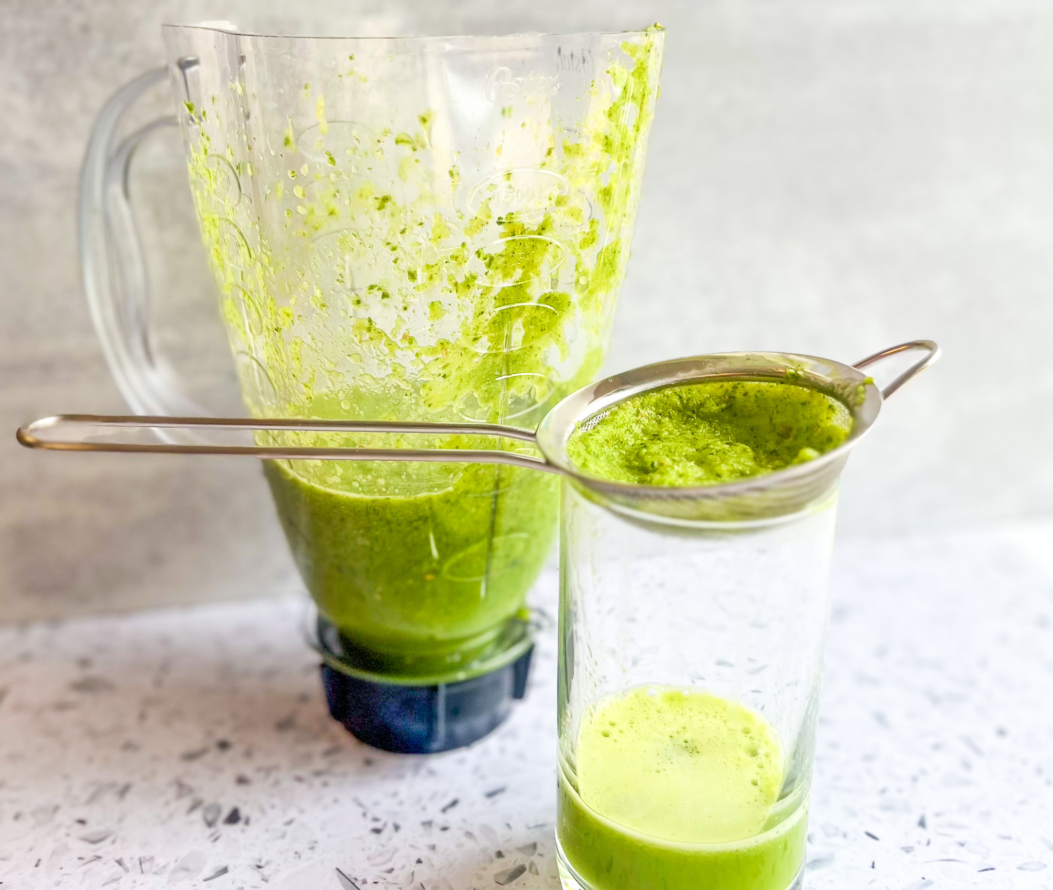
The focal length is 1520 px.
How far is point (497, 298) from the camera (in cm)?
45.1
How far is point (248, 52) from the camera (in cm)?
42.6
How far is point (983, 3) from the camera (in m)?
0.591
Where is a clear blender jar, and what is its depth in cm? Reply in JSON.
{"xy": [397, 311], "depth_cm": 44.8}
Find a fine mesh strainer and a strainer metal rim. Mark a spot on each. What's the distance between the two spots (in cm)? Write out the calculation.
Fine mesh strainer: at (547, 435), depth: about 41.8 cm
Strainer metal rim: at (696, 374), depth: about 45.4 cm
Gap across the image: about 4.8 cm
Depth gap = 45.4 - 41.8 = 3.6 cm
Distance = sqrt(gap across the image^2 + depth gap^2) = sqrt(4.8^2 + 3.6^2) = 6.0 cm
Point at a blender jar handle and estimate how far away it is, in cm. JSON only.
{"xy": [124, 257], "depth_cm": 53.2}
